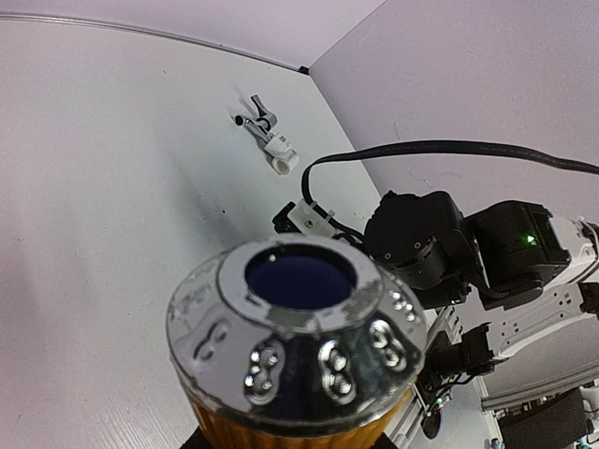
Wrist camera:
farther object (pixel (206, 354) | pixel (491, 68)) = pixel (491, 68)
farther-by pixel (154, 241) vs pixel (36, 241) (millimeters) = 89
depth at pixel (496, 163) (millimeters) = 590
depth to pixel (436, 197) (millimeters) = 211
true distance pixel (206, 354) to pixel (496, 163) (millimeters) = 724
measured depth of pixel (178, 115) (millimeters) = 420
